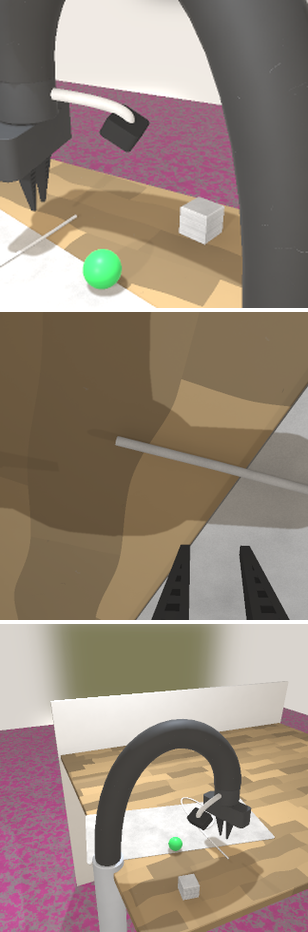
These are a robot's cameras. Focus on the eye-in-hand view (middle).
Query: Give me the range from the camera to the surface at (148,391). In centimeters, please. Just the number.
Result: 16.0
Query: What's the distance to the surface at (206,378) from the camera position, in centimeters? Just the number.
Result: 15.2
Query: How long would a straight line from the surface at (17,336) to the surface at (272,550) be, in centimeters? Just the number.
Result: 16.7
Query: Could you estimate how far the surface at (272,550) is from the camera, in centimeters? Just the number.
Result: 19.9
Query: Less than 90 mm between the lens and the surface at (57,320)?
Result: No.
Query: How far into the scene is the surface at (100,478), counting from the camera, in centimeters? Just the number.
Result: 19.2
